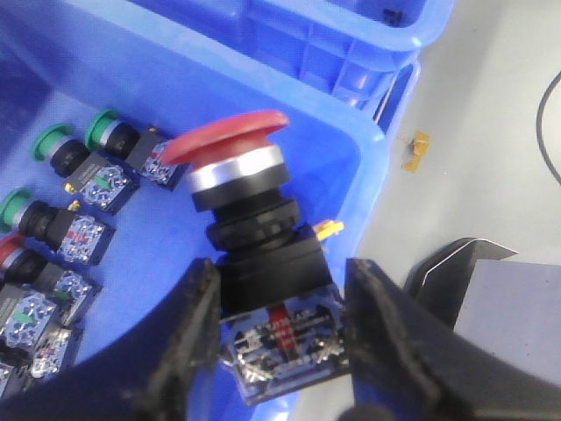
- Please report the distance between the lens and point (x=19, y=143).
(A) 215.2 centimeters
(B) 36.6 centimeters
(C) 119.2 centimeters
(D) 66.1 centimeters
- (B) 36.6 centimeters
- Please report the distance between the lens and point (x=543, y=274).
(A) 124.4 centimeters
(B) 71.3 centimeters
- (B) 71.3 centimeters
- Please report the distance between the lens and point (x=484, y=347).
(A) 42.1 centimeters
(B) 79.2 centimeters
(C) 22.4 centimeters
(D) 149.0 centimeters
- (B) 79.2 centimeters
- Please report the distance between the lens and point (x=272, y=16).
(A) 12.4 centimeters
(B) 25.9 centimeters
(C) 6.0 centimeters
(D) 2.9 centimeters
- (B) 25.9 centimeters
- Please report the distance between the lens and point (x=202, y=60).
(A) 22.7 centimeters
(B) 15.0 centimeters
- (A) 22.7 centimeters
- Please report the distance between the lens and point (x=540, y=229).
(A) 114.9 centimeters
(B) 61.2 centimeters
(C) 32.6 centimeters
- (A) 114.9 centimeters
